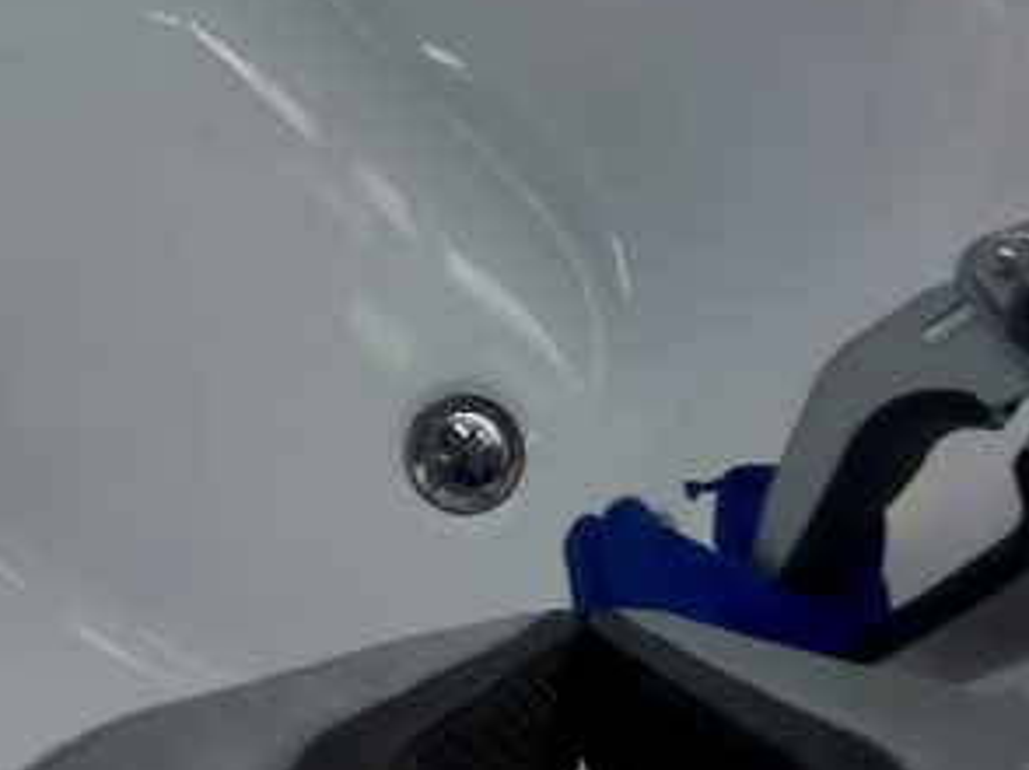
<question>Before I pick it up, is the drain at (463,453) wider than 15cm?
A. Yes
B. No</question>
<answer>B. No</answer>
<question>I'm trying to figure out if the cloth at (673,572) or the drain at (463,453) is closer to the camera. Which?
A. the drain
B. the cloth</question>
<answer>B. the cloth</answer>
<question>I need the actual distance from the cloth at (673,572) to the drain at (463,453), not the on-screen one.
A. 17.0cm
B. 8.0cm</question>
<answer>A. 17.0cm</answer>
